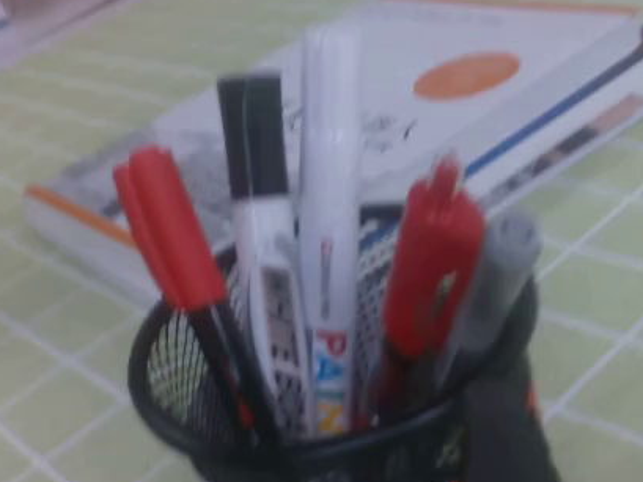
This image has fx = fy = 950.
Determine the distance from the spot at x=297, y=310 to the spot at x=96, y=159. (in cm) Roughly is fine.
30
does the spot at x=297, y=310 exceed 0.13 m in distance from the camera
Yes.
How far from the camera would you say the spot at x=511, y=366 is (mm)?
187
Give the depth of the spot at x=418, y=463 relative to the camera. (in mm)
180
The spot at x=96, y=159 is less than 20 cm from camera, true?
No.
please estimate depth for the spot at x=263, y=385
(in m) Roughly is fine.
0.22
